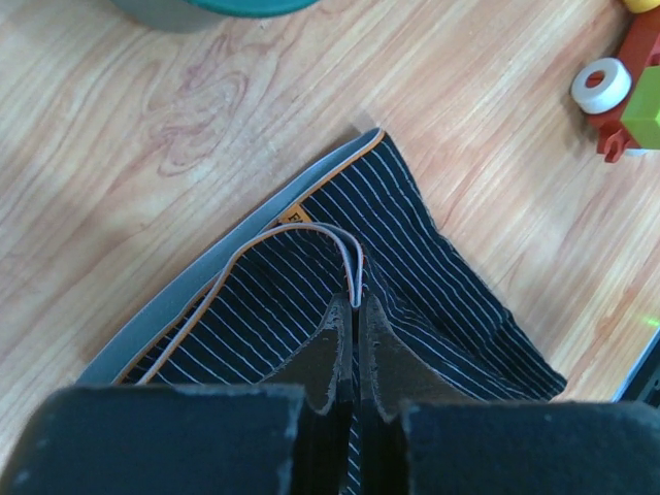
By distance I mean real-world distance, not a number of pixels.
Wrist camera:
The point at (421, 265) lies at a distance from the point at (341, 331) of about 5 inches.
When the point at (550, 245) and the point at (25, 310) are compared by distance to the camera, the closer is the point at (25, 310).
Of the two, the point at (421, 265) and the point at (41, 311), the farther is the point at (421, 265).
The point at (341, 331) is at a depth of 4 inches.
